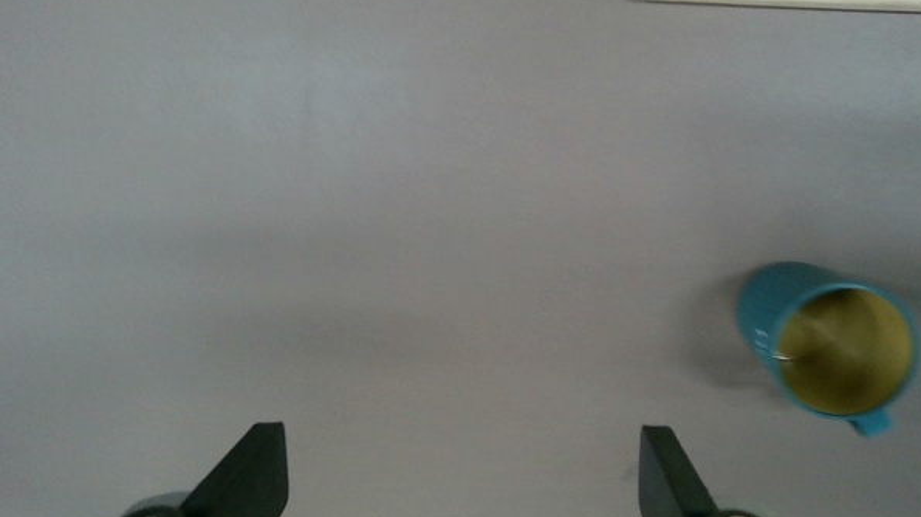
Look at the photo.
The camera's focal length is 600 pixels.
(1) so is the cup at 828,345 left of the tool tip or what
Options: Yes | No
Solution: No
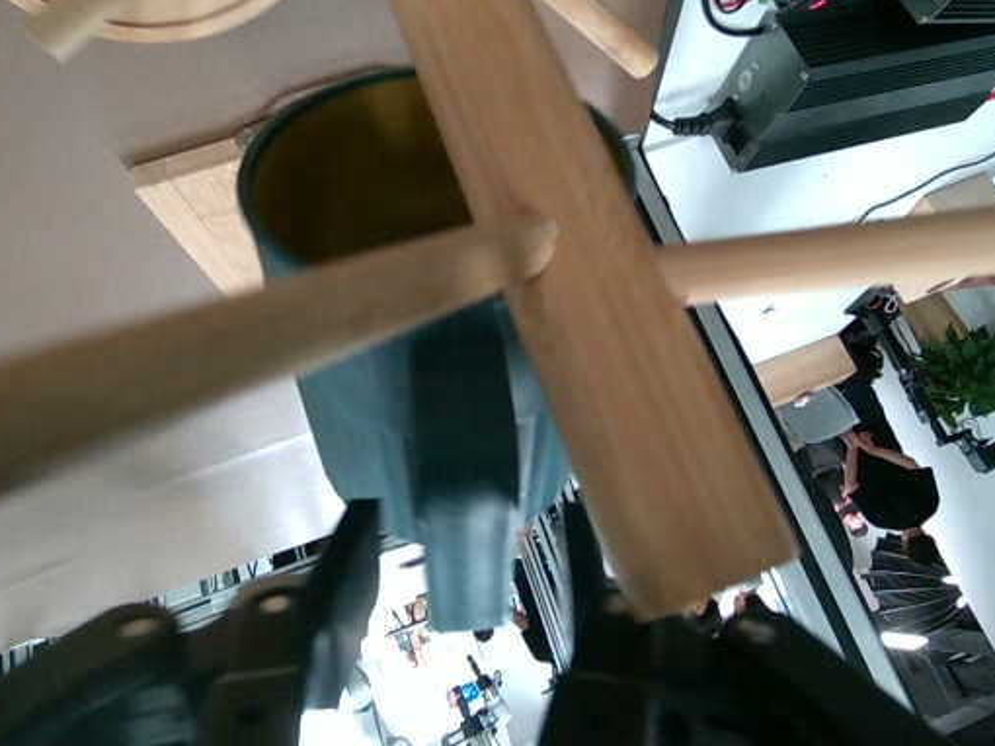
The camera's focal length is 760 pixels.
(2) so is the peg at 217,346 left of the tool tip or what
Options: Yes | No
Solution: Yes
